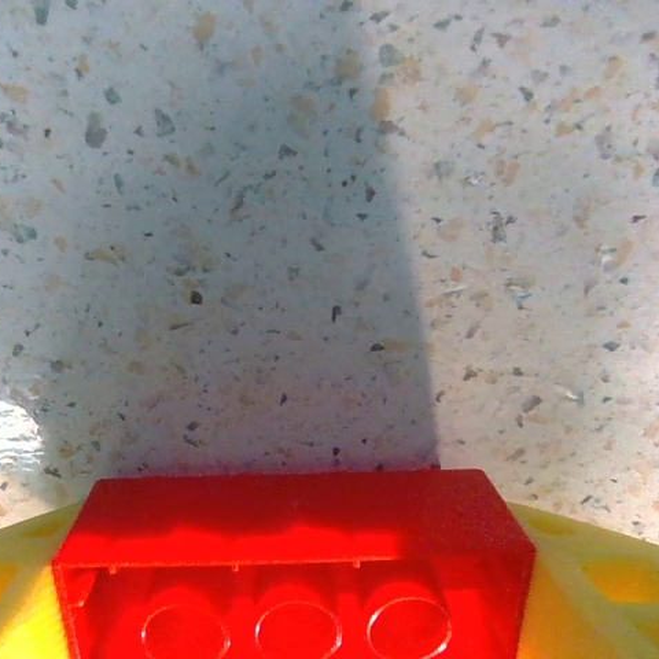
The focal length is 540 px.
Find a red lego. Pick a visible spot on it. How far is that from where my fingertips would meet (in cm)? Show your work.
Where the fingertips would meet: pixel (296, 534), depth: about 9.3 cm
Red lego: pixel (389, 563), depth: about 7.4 cm
Ahead = object depth - fingertip depth = 7.4 - 9.3 = -1.9 cm
Right of the fingertips: about 1.3 cm
Down from the fingertips: about -0.3 cm
Straight-line distance = sqrt(ahead^2 + right^2 + down^2) = sqrt((-1.9)^2 + 1.3^2 + (-0.3)^2) = 2.3 cm
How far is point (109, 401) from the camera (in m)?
0.09
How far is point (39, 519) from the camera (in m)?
0.08
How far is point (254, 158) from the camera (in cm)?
7.8
